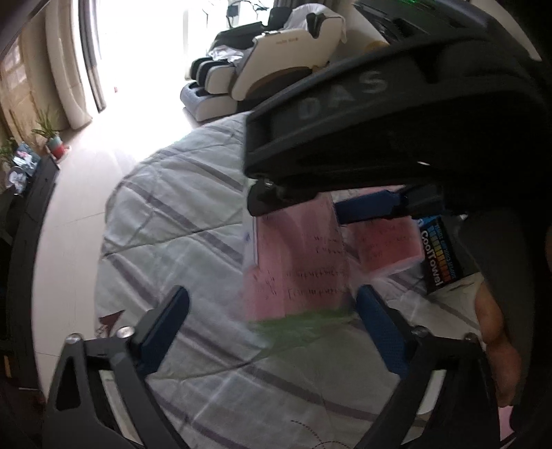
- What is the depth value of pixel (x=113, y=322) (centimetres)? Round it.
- The depth of pixel (x=113, y=322) is 12cm.
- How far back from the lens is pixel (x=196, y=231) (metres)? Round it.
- The distance from the camera to pixel (x=196, y=231) is 0.16m.
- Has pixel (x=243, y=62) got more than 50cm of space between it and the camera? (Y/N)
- Y
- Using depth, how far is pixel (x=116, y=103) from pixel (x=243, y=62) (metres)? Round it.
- distance from pixel (x=116, y=103) to pixel (x=243, y=62) is roughly 1.61m
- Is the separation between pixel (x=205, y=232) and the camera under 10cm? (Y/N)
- N
